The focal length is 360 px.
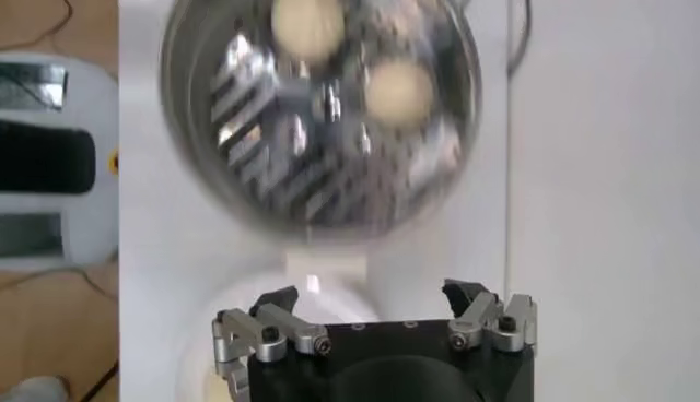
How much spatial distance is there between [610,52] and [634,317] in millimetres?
478

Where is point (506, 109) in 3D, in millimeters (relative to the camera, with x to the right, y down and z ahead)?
(258, -164, 601)

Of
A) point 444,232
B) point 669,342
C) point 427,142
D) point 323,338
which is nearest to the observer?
point 323,338

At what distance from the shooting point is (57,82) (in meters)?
0.931

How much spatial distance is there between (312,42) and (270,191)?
0.158 meters

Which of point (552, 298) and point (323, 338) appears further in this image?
point (552, 298)

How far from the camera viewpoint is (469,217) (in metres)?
0.596

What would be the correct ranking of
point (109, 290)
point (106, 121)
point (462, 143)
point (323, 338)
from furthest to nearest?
1. point (109, 290)
2. point (106, 121)
3. point (462, 143)
4. point (323, 338)

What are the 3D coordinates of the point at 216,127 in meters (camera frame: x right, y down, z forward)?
(-0.144, -0.085, 0.377)

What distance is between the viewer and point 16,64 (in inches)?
35.71

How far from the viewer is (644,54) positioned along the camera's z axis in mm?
644

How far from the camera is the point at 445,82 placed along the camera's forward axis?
378 millimetres

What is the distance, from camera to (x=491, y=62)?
0.584m

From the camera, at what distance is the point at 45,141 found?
83.8cm

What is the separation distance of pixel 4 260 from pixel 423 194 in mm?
1088

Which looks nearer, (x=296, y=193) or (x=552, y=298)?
(x=296, y=193)

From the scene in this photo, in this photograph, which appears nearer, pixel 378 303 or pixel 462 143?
pixel 462 143

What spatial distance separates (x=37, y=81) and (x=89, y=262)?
19.33 inches

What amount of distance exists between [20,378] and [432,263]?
4.206ft

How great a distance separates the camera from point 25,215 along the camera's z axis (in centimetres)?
88.8

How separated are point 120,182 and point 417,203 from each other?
408 mm

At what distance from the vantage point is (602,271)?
0.636 meters

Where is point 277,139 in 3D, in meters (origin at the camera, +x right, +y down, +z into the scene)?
(-0.082, -0.074, 0.389)
